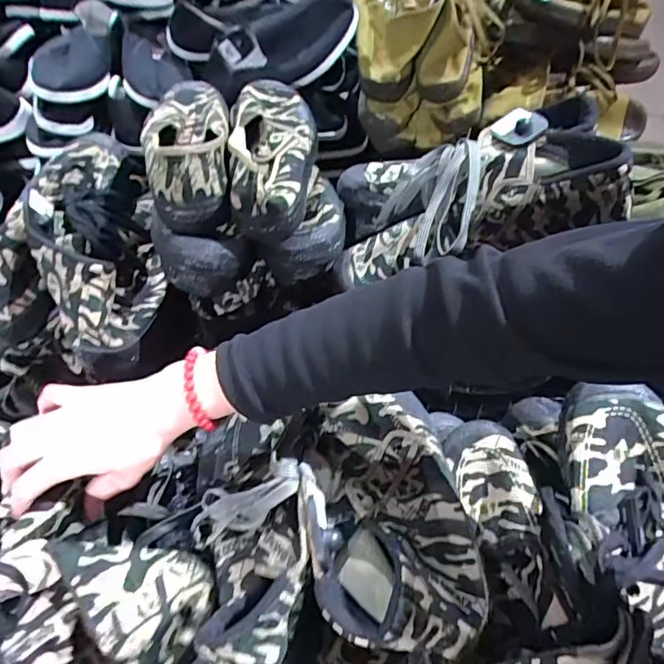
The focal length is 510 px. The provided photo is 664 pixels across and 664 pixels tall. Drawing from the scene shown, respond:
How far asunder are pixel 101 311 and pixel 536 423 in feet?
1.399

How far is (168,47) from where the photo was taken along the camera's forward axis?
0.737m

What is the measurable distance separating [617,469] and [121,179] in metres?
0.640

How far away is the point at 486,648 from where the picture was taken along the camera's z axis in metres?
0.382

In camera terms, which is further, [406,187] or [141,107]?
[141,107]

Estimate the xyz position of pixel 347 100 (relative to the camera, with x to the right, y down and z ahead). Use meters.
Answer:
(0.025, -0.388, 0.849)

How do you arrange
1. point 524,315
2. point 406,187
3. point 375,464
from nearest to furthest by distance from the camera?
point 524,315, point 375,464, point 406,187

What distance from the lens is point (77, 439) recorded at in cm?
40.2

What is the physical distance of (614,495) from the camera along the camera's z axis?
14.88 inches

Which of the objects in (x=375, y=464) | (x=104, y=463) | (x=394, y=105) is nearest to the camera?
(x=104, y=463)

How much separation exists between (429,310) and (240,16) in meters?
0.592

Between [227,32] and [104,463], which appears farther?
[227,32]

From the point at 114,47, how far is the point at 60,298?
1.408 feet

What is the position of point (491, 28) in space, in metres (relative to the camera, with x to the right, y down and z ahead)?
(0.229, -0.437, 0.728)

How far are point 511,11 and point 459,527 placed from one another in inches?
27.96

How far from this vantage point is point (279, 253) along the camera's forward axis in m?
0.498

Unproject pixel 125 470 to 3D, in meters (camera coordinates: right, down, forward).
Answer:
(-0.162, 0.109, 0.397)

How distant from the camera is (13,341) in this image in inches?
22.44

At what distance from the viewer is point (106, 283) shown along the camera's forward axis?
0.485 metres

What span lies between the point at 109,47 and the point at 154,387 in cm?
55.1

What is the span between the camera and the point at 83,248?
0.529 metres

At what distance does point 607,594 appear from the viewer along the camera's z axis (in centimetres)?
31.9

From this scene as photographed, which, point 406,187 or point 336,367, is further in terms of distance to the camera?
point 406,187
